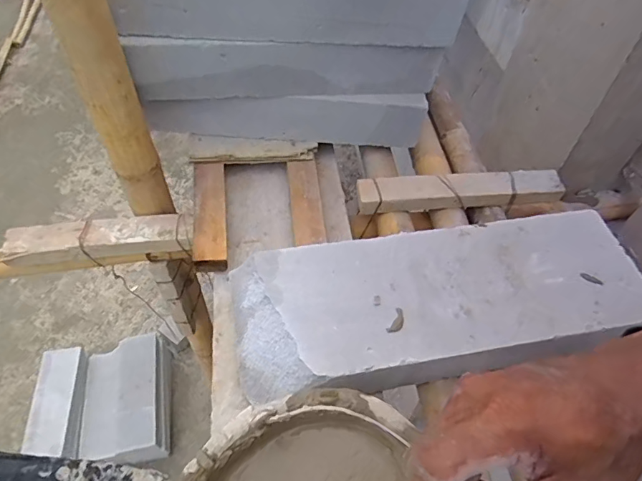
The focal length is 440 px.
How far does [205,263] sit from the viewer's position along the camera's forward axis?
2.298 ft

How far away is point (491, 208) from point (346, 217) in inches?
11.01

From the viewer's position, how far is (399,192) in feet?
2.63

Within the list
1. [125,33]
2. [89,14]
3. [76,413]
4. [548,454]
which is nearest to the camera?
[548,454]

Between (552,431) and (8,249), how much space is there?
890 mm

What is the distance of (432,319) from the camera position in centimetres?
58.6

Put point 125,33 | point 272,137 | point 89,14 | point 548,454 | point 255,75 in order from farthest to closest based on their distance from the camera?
point 272,137, point 255,75, point 125,33, point 89,14, point 548,454

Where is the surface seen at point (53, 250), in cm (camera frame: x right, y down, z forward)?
(-47.9, 1.9, 78.9)

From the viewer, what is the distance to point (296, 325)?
0.57 m

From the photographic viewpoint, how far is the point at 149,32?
67.0cm

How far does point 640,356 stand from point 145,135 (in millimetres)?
705

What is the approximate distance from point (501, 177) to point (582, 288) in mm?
277

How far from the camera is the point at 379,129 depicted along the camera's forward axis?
0.85 m

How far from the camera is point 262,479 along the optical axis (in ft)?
1.46

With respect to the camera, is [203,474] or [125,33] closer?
[203,474]

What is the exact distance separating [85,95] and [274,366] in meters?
0.47

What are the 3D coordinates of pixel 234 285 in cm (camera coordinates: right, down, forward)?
(-12.8, 6.6, 65.1)

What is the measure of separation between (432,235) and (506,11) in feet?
3.05

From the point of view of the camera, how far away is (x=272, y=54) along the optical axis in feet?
2.42

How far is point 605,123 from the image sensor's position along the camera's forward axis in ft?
2.56

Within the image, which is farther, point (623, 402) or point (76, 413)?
point (76, 413)

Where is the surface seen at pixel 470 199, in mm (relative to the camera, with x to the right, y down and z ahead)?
(283, -78, 836)

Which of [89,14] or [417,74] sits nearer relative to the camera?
[89,14]
